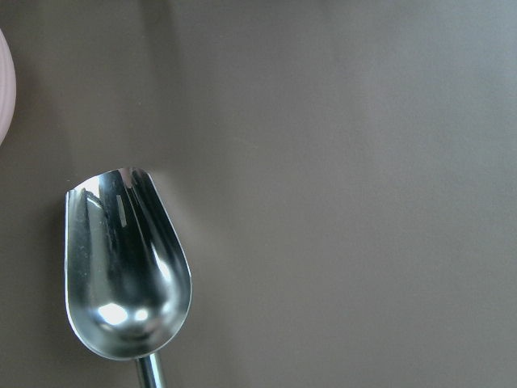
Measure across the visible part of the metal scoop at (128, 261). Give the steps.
Physical size ≈ 14.8 cm
Opposite edges: (128, 168), (128, 359)
Size in pixels = 359 - 168 = 191 px
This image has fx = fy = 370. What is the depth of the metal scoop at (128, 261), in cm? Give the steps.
Depth = focal length · physical size / size in pixels = 370 · 14.8 / 191 = 28.7 cm
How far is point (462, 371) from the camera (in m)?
0.318
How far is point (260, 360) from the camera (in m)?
0.320
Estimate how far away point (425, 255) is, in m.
0.316
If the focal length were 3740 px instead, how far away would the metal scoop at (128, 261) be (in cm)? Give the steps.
Depth = focal length · physical size / size in pixels = 3740 · 14.8 / 191 = 289.8 cm
